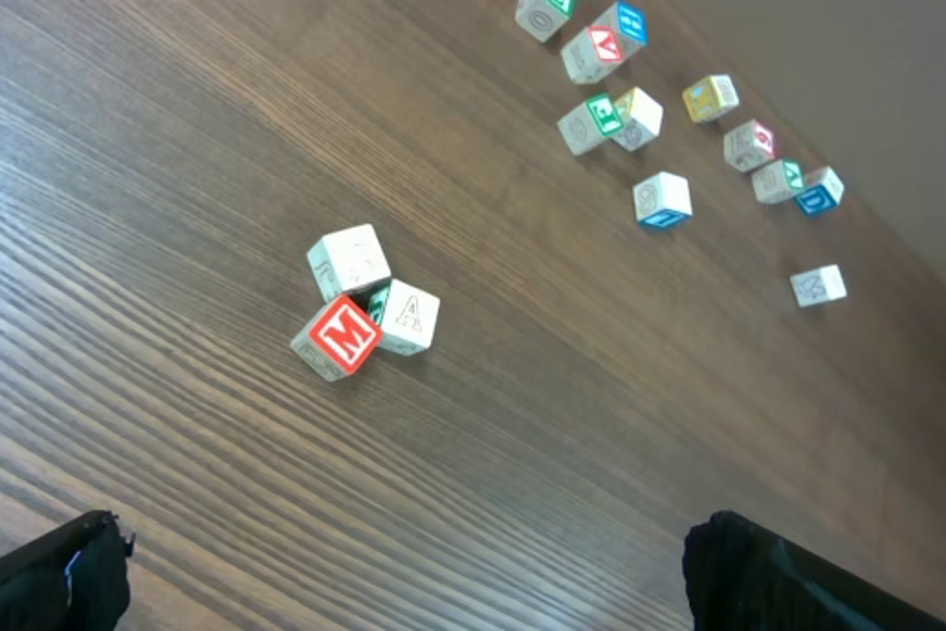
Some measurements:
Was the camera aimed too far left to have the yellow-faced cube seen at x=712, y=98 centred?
yes
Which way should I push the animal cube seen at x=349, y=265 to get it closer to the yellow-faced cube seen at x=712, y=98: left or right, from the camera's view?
right
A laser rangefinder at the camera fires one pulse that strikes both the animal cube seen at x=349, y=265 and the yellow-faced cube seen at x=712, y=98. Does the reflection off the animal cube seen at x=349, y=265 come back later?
no
